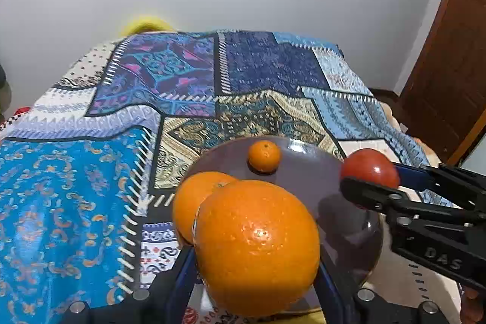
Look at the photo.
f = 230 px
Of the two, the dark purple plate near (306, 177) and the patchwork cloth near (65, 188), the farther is the dark purple plate.
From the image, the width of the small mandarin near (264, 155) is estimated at 3.5 centimeters.
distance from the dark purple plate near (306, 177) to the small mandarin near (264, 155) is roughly 5.4 centimeters
